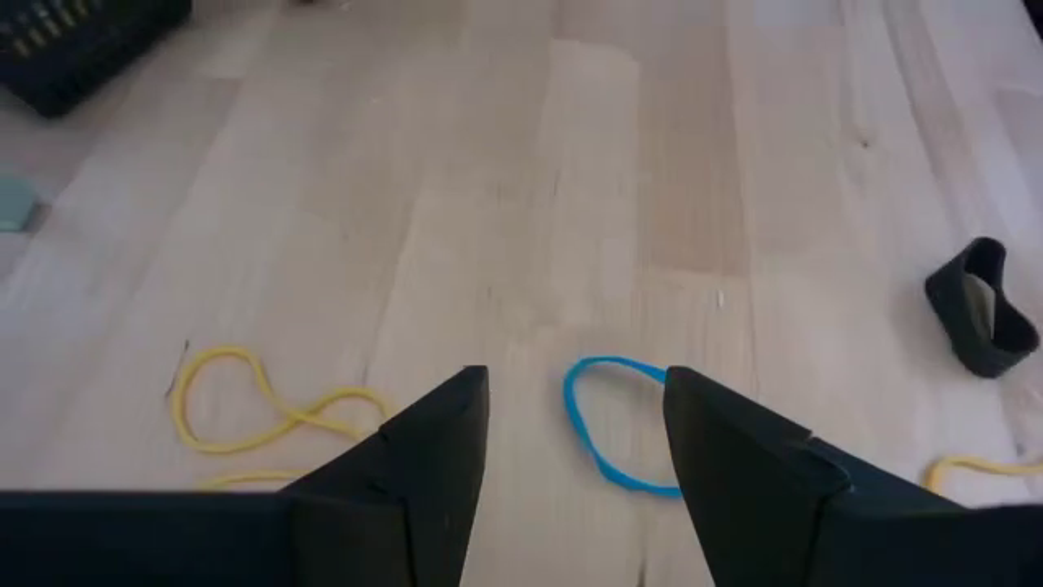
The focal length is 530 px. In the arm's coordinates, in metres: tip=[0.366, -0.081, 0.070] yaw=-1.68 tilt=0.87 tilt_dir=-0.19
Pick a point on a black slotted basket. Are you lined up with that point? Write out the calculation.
Black slotted basket: at (70, 39)
Going straight down, the gripper lands at: (537, 470)
Gap right in the picture ≈ -0.195 m
Gap up in the picture ≈ 0.164 m
Picture right, in the arm's axes = (cos(yaw), sin(yaw)) = (cos(-1.68), sin(-1.68)) = (-0.109, -0.994)
Picture up, in the arm's axes = (-sin(yaw), cos(yaw)) = (0.994, -0.109)
Move = gap right · picture right + gap up · picture up = -0.195 · (-0.109, -0.994) + 0.164 · (0.994, -0.109) = (0.184, 0.176) m
Goal = tip + move = (0.366, -0.081) + (0.184, 0.176) = (0.550, 0.095) m
Distance to move = √(0.184² + 0.176²) = 0.255 m
Lined up (within 0.02 m)? 0.255 ≥ 0.02, so no
